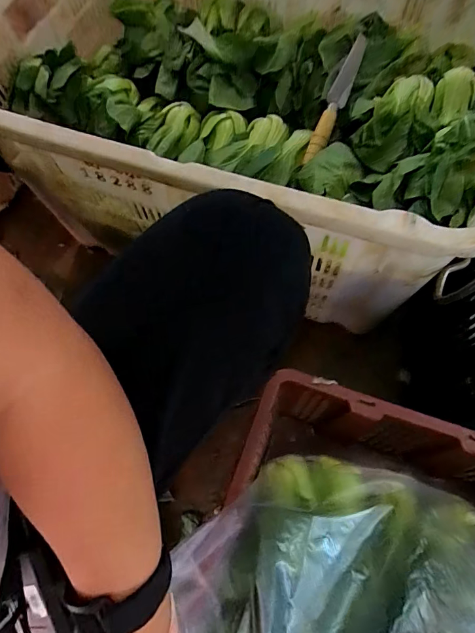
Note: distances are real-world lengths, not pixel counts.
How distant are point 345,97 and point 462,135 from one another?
17.7 centimetres

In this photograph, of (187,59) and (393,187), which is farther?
(187,59)

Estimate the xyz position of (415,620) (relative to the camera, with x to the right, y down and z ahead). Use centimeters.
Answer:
(13.3, 22.6, 29.4)

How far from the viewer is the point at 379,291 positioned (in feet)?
1.65

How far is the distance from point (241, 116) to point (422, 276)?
35.1 cm

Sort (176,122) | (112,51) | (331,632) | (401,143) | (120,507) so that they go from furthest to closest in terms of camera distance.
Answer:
(112,51)
(176,122)
(401,143)
(331,632)
(120,507)

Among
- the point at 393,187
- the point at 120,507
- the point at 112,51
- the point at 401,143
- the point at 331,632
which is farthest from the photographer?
the point at 112,51

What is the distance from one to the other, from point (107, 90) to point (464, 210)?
0.51 metres

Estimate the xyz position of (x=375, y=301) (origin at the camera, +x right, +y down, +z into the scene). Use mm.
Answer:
(187, -21, 536)

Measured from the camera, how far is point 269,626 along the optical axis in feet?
1.00

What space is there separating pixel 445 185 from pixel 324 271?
0.16m

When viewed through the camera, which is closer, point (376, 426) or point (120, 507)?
point (120, 507)

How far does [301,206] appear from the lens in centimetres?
37.3

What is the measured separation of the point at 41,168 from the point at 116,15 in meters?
0.33

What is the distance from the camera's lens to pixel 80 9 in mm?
626

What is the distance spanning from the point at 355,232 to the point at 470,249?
10.1 cm

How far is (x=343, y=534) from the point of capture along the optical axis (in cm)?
36.4

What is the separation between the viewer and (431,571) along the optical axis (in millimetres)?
317

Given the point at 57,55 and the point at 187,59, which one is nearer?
the point at 57,55

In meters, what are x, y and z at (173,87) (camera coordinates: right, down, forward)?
(-0.101, -0.358, 0.616)

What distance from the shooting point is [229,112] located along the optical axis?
580 millimetres

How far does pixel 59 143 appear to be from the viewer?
41.6 centimetres

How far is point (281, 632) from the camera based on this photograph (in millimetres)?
304
